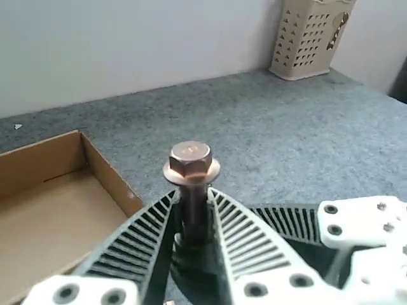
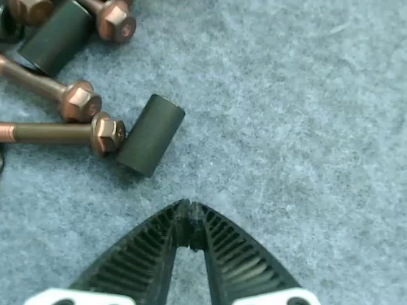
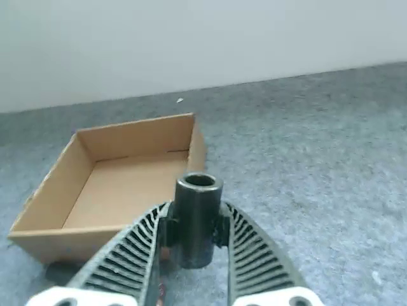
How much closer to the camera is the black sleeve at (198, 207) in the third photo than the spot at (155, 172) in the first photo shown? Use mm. 252 millimeters.
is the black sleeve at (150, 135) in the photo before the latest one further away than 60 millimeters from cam Yes.
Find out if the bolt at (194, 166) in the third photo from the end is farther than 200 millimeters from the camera No.
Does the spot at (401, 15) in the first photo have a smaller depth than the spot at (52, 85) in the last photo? No.
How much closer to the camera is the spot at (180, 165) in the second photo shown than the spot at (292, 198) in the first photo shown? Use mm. 204 millimeters.
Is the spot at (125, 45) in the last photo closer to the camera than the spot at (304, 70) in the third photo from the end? Yes.
